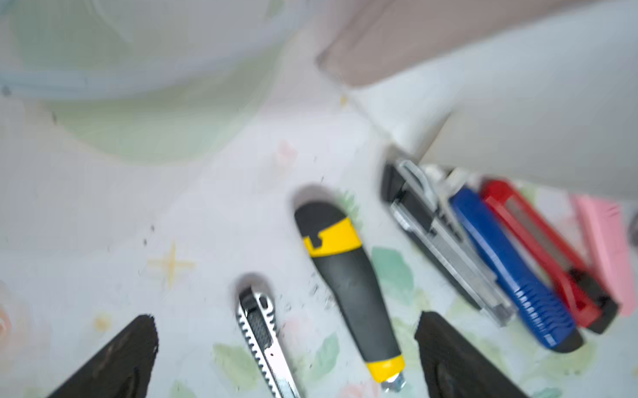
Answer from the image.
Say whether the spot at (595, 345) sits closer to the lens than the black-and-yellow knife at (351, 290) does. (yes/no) No.
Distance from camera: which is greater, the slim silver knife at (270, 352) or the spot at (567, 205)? The spot at (567, 205), it's more distant.
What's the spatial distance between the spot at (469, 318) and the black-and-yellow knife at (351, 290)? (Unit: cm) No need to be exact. About 11 centimetres apart.
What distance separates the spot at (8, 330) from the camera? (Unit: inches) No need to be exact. Around 8 inches.
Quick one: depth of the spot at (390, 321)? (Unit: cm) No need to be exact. The depth is 24 centimetres.
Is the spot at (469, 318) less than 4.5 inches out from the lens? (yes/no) No.
